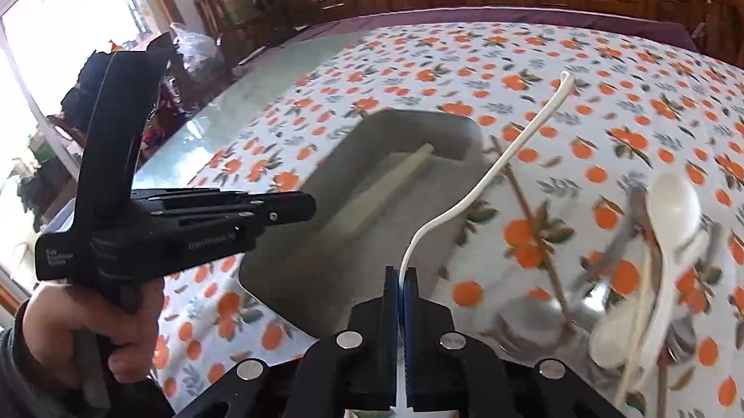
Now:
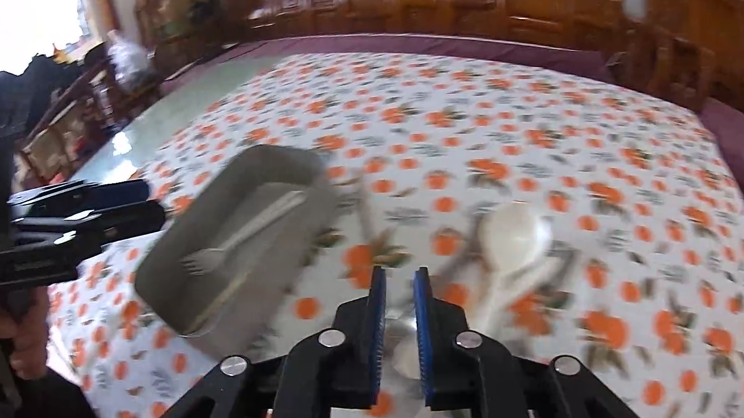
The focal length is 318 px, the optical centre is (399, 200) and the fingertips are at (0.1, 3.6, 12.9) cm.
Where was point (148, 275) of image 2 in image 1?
[258, 261]
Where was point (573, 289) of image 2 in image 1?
[721, 265]
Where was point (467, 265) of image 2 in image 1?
[633, 239]
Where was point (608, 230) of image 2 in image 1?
[739, 205]
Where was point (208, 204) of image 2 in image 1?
[329, 178]
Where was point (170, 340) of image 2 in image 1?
[285, 338]
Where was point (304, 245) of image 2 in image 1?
[459, 221]
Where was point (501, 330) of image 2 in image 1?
[675, 307]
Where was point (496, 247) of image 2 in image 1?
[657, 220]
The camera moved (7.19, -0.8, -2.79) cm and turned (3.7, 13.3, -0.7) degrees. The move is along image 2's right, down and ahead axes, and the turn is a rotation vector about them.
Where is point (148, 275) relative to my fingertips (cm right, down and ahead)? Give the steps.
Same point in image 1: (258, 261)
Lens distortion: too large to triangulate
Depth ≈ 21.7 cm
Right of the camera ≈ -23.1 cm
Down from the camera ≈ 6.9 cm
From the fingertips = (right, down, depth) − fingertips = (-23.1, 6.9, 21.7) − (0.1, 3.6, 12.9) = (-23.2, 3.3, 8.8) cm
Between the fingers? no
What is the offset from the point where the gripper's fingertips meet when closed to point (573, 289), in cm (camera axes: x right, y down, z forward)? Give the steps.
Same point in image 1: (721, 265)
Lens distortion: too large to triangulate
Depth ≈ 22.6 cm
Right of the camera ≈ 14.3 cm
Down from the camera ≈ 7.3 cm
From the fingertips = (right, down, depth) − fingertips = (14.3, 7.3, 22.6) − (0.1, 3.6, 12.9) = (14.2, 3.7, 9.7) cm
Between the fingers? no
